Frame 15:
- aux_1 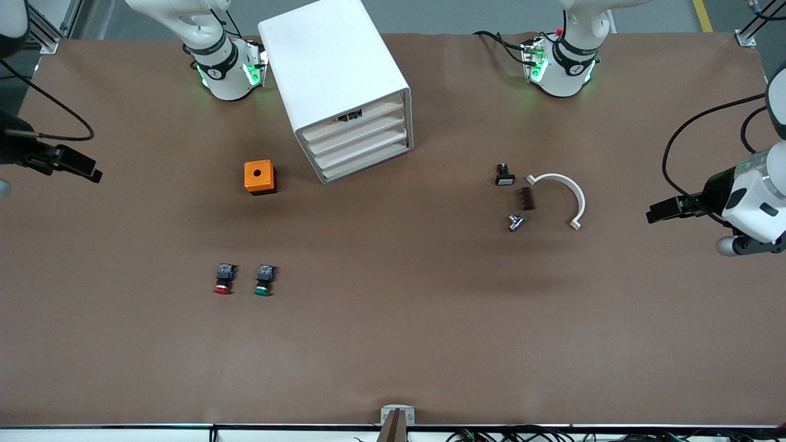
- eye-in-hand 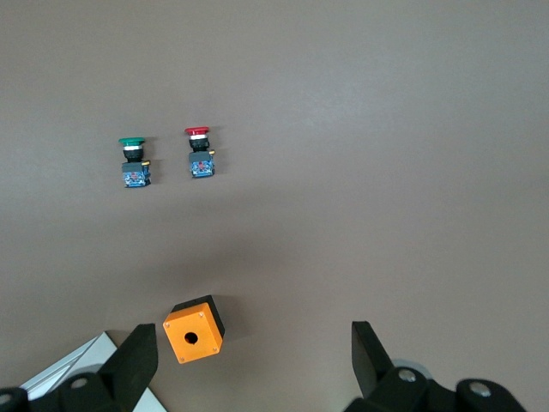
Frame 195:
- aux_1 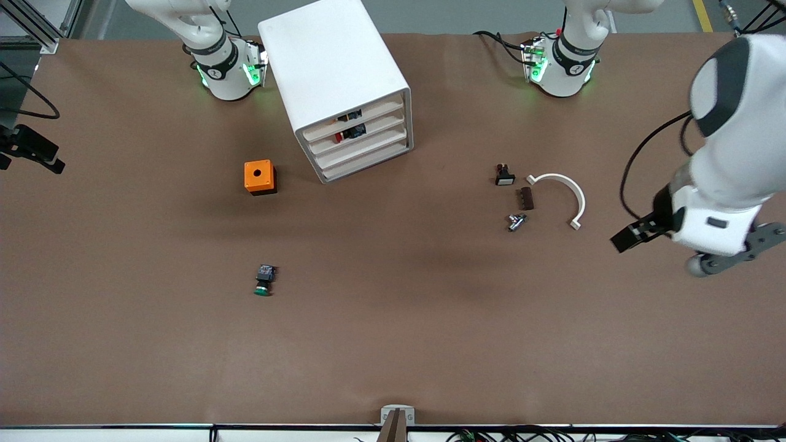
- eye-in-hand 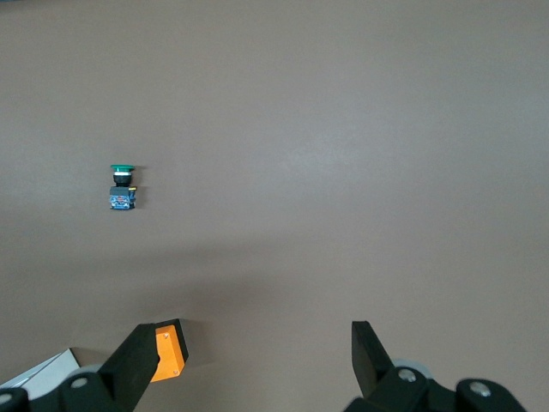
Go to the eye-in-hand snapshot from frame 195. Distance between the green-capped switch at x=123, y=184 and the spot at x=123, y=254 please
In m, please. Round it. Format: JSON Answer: {"answer_m": 0.13}
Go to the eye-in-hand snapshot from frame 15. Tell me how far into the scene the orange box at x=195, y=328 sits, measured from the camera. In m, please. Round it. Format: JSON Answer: {"answer_m": 0.54}
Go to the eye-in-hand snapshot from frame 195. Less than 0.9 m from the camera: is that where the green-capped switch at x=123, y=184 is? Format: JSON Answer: {"answer": true}
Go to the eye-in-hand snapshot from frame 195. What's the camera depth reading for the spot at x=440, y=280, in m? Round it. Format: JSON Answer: {"answer_m": 0.62}
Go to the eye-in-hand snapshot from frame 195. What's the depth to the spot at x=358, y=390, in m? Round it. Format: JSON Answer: {"answer_m": 0.63}
